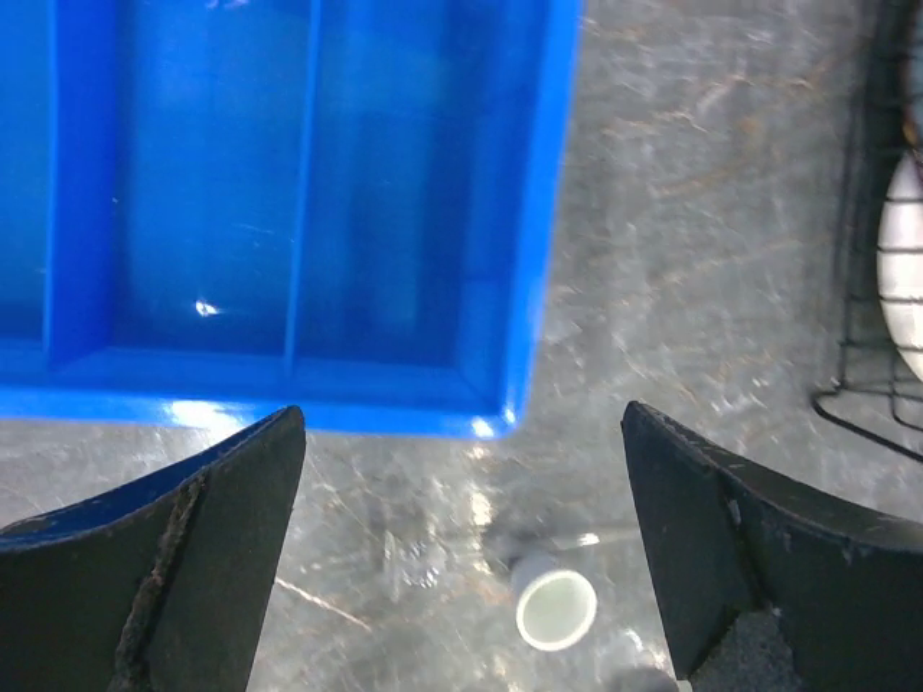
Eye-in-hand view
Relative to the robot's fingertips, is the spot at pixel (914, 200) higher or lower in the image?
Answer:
The spot at pixel (914, 200) is higher in the image.
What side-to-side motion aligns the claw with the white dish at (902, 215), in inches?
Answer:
For the white dish at (902, 215): 9.5 in right.
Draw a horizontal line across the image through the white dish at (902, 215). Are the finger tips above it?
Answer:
No.
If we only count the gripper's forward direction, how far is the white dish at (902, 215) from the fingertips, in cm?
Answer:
About 17.3 cm along the axis.
